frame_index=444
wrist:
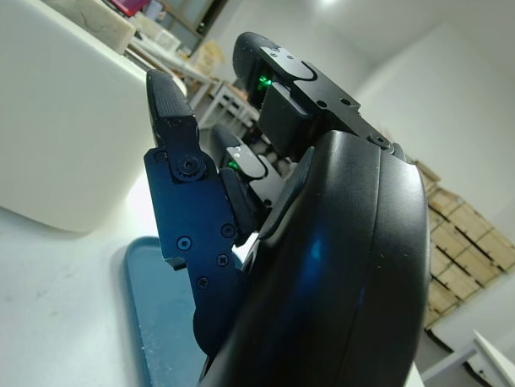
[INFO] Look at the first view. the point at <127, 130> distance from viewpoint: 7.9 in.
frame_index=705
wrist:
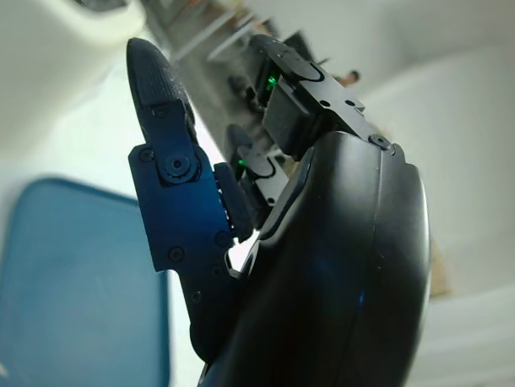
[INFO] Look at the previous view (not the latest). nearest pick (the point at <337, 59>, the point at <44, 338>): The point at <44, 338>.
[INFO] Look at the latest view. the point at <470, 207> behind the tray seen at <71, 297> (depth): 127.5 in.
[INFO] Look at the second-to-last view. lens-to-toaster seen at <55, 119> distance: 6.9 in.
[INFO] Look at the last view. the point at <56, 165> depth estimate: 10.3 in.
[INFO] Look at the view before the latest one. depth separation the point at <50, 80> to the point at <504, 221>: 120.0 in.
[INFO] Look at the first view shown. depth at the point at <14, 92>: 6.3 in.
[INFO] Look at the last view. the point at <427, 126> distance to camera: 143.1 in.
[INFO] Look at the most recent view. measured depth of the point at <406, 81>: 146.6 in.
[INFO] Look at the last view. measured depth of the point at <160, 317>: 11.6 in.
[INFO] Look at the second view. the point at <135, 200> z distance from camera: 12.8 in.
